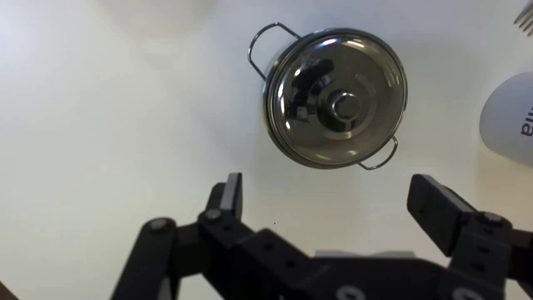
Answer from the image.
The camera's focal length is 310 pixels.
Can you estimate how wide the silver pot seen at x=335, y=88 actually is? (in millimetres) Number only. Answer: 92
